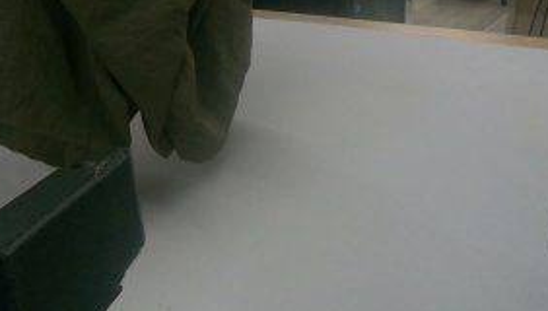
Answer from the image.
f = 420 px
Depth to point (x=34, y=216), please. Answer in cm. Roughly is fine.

Its depth is about 7 cm.

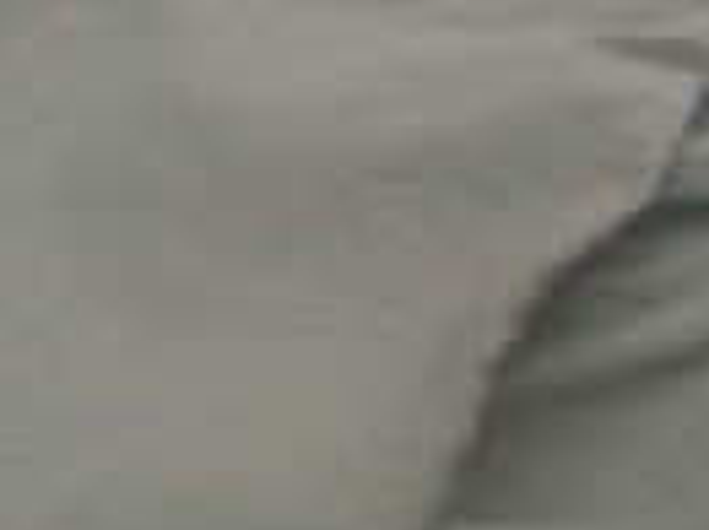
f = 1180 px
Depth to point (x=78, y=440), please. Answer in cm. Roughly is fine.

Its depth is about 19 cm.

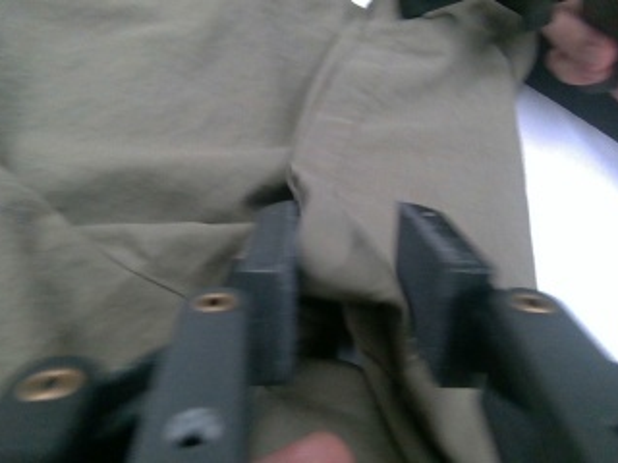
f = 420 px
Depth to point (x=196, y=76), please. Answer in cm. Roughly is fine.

Its depth is about 20 cm.

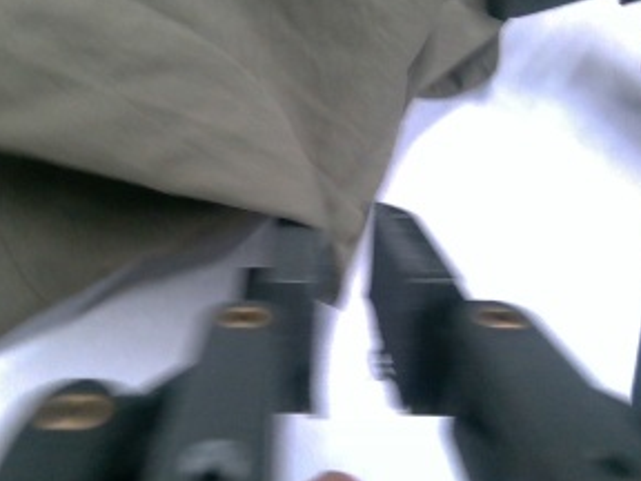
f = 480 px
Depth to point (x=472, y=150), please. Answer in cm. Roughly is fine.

Its depth is about 22 cm.

